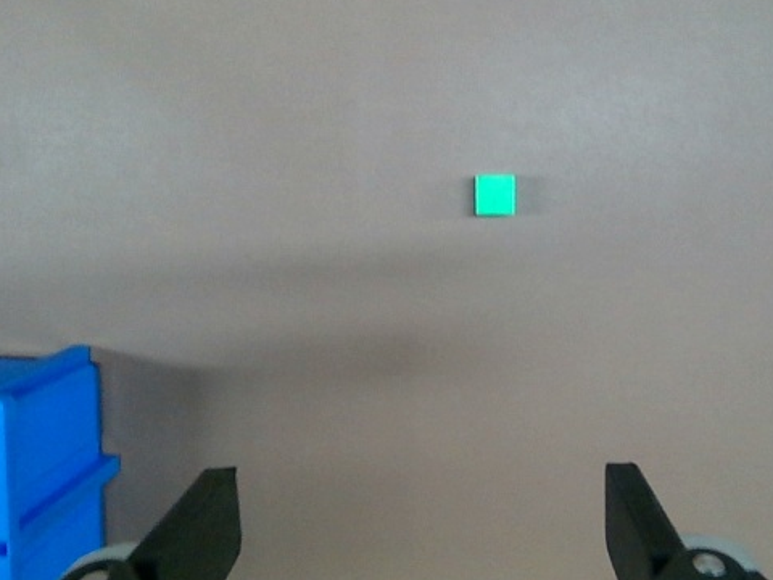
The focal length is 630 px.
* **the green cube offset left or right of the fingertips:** 42 mm to the right.
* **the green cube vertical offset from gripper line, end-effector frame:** 67 mm up.
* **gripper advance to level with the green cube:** 406 mm.
